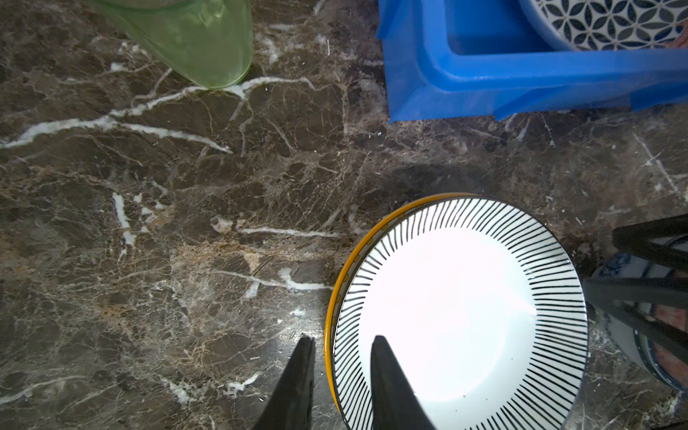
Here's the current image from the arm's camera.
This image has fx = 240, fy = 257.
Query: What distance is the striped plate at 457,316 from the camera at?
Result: 8.3 in
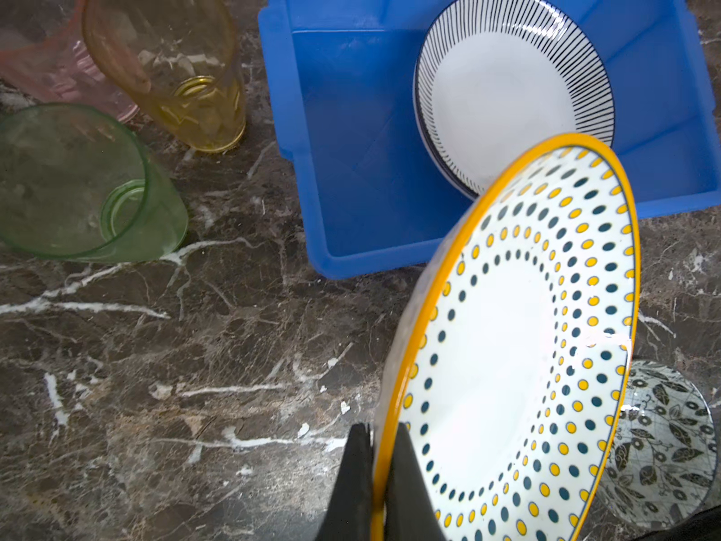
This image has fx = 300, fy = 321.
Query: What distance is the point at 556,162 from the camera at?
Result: 4.7 in
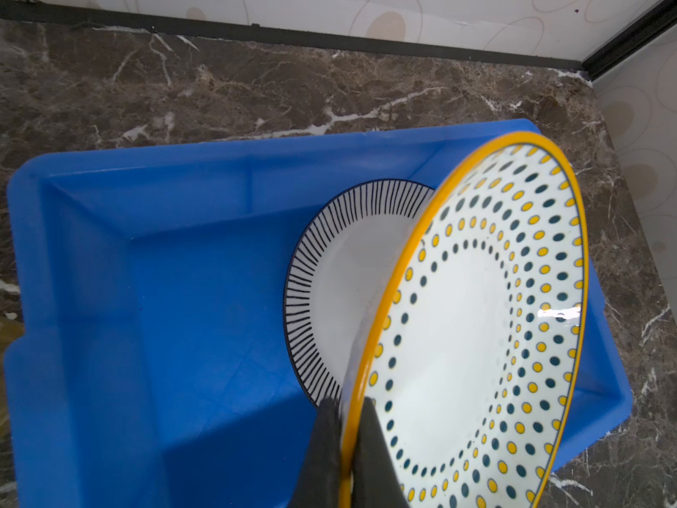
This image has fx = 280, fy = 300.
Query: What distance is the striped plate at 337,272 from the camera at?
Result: 9.4 in
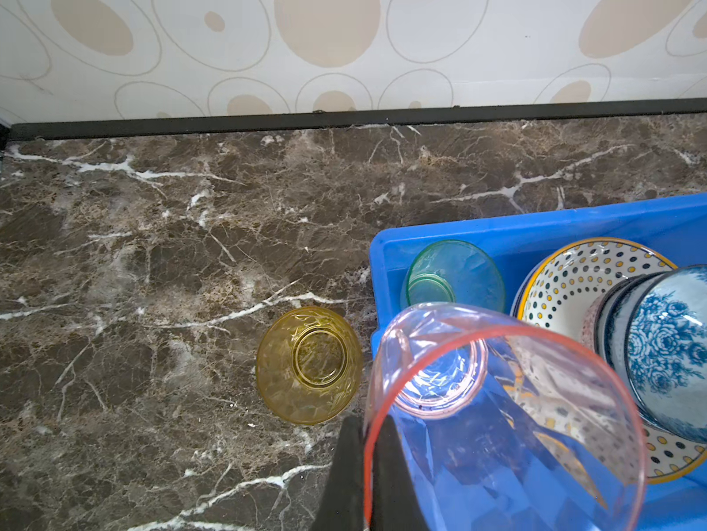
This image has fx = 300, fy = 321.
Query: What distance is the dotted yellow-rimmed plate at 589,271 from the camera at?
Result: 12.0 in
